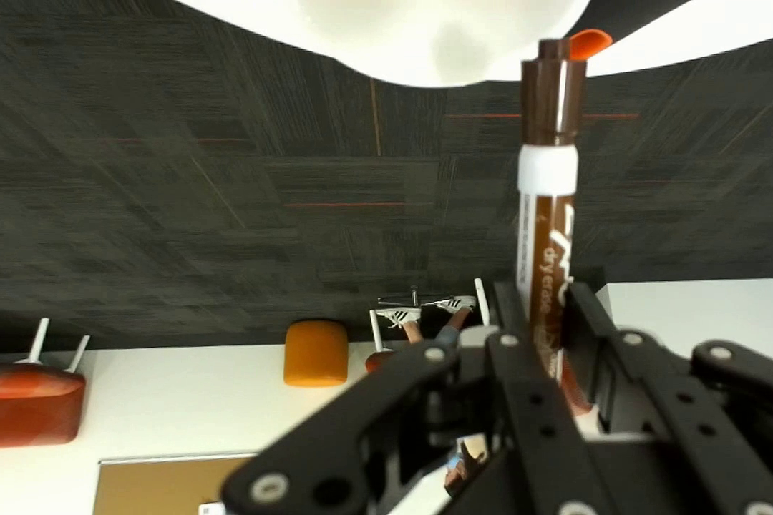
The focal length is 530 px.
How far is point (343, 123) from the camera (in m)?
1.782
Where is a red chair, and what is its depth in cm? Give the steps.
Position in the image: (28, 403)
Opposite edges: (33, 340), (33, 445)
Size in pixels = 445 - 340 = 105 px
True size ~ 79.6 cm
Distance = focal length * true size / size in pixels = 530 * 79.6 / 105 = 401.8 cm
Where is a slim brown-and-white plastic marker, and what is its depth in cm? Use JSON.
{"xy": [547, 193], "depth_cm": 15.7}
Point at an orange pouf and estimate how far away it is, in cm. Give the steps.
Position in the image: (315, 354)
Opposite edges: (284, 353), (348, 353)
Size in pixels = 348 - 284 = 64 px
True size ~ 50.2 cm
Distance = focal length * true size / size in pixels = 530 * 50.2 / 64 = 415.7 cm
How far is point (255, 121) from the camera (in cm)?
174.3
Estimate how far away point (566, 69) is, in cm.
14.6
